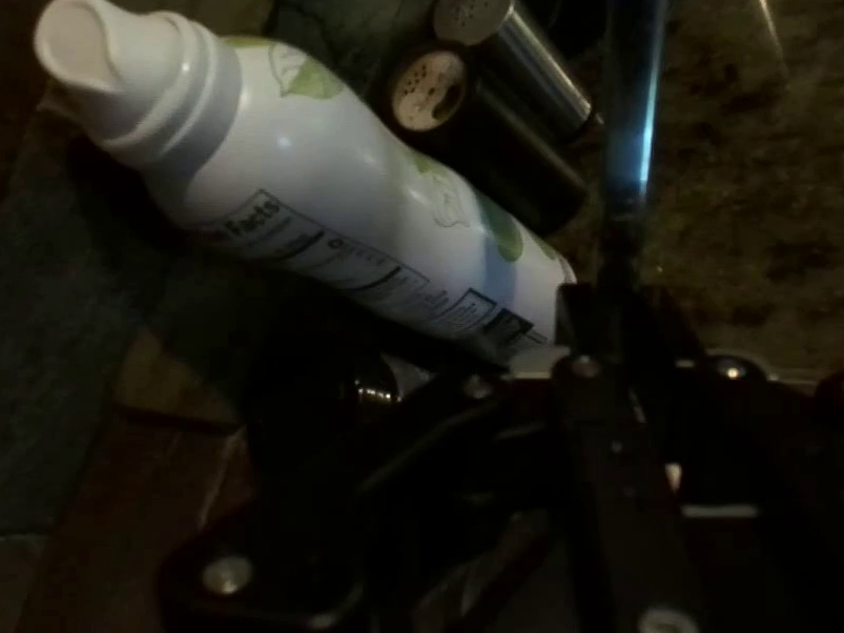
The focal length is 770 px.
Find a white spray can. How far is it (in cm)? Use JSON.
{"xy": [279, 171], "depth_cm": 16.8}
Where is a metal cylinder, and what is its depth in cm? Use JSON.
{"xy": [485, 19], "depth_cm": 26.6}
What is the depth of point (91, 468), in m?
0.204
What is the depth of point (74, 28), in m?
0.150
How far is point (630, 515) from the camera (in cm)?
8.5
